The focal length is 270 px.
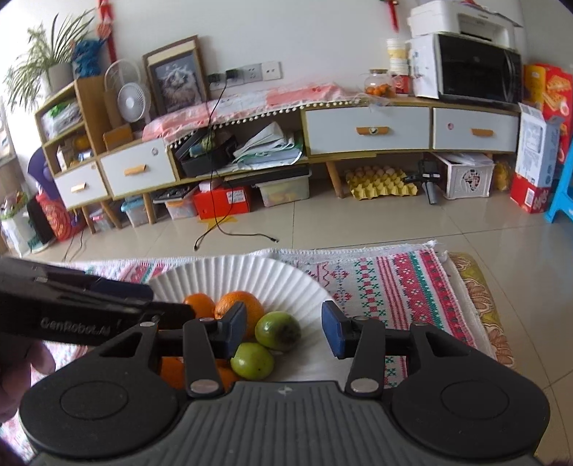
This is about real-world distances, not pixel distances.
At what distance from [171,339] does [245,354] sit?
91 mm

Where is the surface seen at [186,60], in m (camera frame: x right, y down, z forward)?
(-0.450, -0.795, 0.997)

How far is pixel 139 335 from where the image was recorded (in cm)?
7.7

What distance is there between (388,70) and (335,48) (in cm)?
25.1

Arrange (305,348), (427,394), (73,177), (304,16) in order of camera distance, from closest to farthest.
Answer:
(427,394)
(305,348)
(304,16)
(73,177)

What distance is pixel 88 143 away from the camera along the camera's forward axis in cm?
107.4

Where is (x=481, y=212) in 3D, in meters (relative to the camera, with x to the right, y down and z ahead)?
(0.782, -0.092, 0.881)

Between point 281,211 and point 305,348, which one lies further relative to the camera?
point 281,211

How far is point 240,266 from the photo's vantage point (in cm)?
23.8

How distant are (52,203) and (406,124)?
6.110 ft

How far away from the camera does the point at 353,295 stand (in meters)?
0.23

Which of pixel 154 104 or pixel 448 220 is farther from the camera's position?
pixel 154 104

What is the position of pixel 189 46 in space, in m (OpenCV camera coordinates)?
(-0.435, -0.852, 0.959)

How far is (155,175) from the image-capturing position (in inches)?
40.90

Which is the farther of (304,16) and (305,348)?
(304,16)

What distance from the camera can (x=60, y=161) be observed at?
1015 mm

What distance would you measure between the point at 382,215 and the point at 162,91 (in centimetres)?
113.6

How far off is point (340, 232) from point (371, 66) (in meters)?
0.76

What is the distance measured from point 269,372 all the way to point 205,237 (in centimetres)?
92.4

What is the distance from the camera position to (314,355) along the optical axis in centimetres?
16.2

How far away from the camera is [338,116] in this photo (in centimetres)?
88.8

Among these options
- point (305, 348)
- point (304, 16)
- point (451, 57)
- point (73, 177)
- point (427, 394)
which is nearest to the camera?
point (427, 394)

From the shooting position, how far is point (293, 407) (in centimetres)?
4.9
